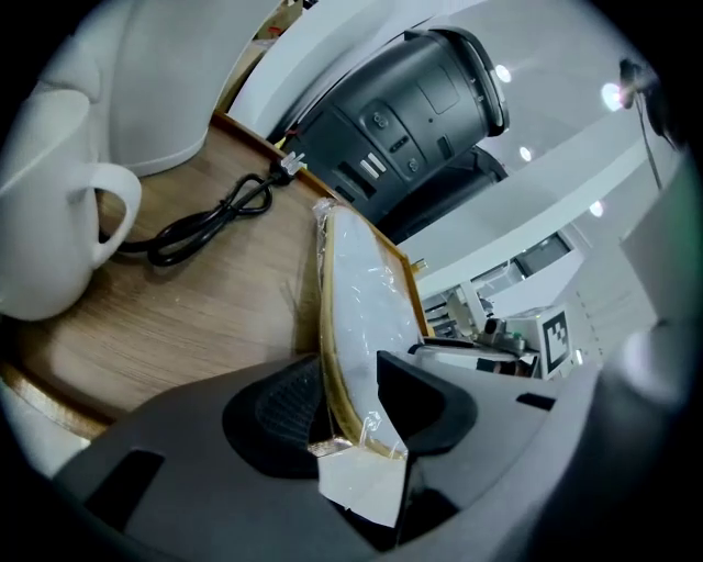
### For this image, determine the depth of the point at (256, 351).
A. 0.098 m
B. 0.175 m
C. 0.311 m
A

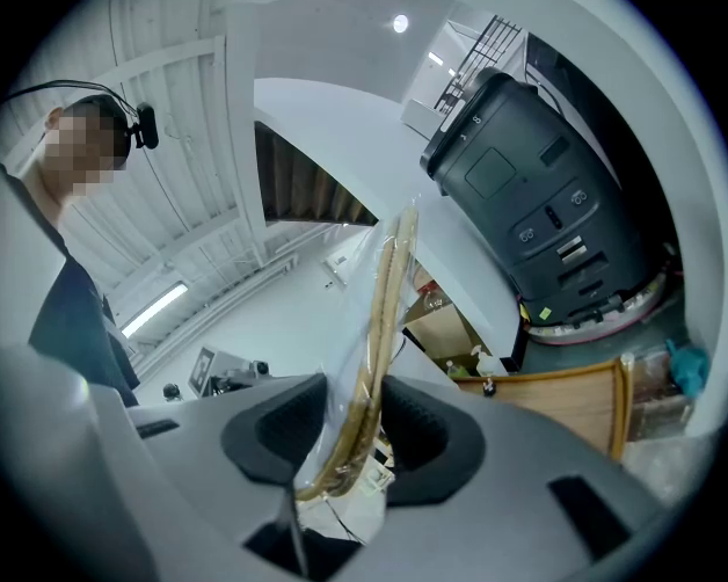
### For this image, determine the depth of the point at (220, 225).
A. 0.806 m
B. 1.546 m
B

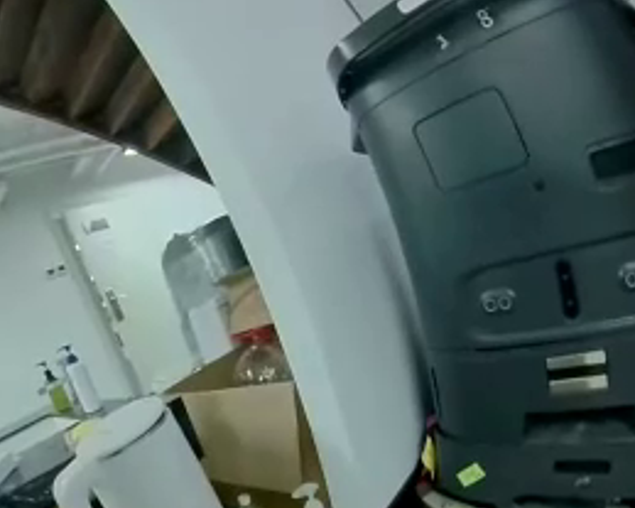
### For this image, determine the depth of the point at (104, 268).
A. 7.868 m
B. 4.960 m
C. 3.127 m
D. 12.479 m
C

